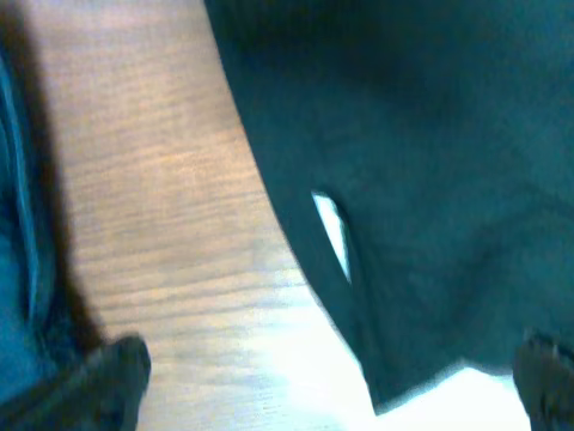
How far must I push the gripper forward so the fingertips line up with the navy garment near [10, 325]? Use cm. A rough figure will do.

8 cm.

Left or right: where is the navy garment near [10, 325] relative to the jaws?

Left.

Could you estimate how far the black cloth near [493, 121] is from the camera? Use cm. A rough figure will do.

20 cm.

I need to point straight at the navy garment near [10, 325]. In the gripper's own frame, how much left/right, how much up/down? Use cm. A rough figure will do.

Left by 16 cm and down by 6 cm.

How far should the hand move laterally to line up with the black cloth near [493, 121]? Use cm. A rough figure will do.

Right by 8 cm.

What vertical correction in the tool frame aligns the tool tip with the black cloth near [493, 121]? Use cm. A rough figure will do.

Up by 3 cm.

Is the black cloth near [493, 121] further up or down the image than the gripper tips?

Up.

